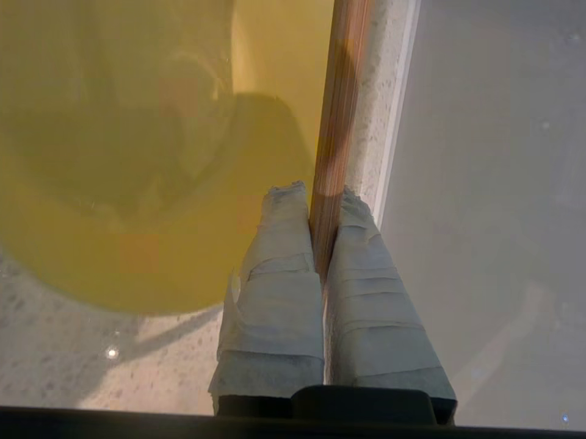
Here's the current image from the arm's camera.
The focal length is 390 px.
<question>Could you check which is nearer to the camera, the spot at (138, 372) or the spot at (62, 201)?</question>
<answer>spot at (62, 201)</answer>
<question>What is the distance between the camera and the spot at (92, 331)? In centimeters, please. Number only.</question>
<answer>14.9</answer>
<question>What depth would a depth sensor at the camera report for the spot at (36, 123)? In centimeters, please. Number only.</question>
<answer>11.6</answer>
